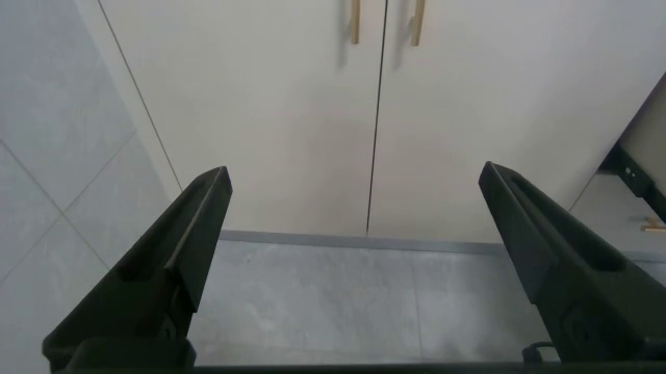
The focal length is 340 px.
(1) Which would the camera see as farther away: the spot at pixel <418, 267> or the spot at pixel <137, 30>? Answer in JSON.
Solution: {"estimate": "spot at pixel <418, 267>"}
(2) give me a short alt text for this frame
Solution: Open black gripper jaws facing pale cabinet doors with gold-coloured handles above a grey tiled floor.
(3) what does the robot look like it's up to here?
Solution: It may be approaching the closed cabinet to open it, though nothing is being gripped yet.
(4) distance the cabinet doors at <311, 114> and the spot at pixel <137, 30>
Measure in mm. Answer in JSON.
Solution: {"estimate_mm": 295}
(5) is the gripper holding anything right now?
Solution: No, the jaws are empty.
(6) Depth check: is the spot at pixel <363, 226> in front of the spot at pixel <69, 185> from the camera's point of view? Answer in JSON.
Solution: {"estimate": false}
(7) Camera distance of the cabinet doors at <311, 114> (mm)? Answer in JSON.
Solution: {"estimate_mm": 597}
